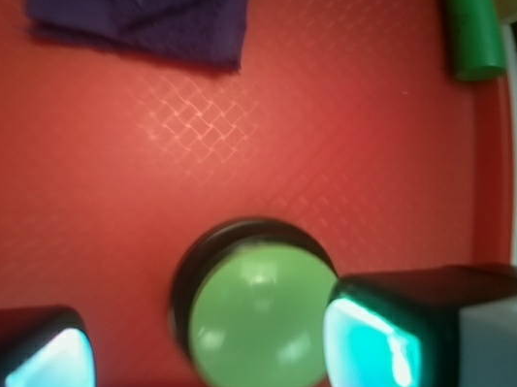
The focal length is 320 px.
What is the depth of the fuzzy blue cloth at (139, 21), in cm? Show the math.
True span ≈ 9.9 cm
Opposite edges: (34, 21), (245, 21)
Span in pixels = 245 - 34 = 211 px
Distance from the camera = focal length · true span / span in pixels = 320 · 9.9 / 211 = 15.0 cm
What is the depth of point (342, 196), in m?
0.176
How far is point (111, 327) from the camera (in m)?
0.163
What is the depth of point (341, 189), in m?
0.175
